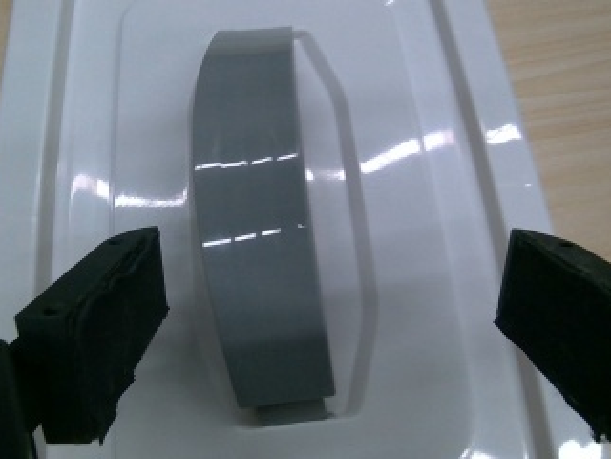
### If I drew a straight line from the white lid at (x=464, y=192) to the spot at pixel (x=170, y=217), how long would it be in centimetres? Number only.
9.8

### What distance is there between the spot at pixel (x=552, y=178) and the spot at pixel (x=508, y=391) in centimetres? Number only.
7.6

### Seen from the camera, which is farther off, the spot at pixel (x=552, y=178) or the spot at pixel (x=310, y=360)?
spot at pixel (x=552, y=178)

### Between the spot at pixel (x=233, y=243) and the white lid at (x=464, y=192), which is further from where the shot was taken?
white lid at (x=464, y=192)

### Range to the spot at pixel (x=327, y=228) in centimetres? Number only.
13.5

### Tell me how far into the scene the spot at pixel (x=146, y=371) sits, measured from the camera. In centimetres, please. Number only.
11.8

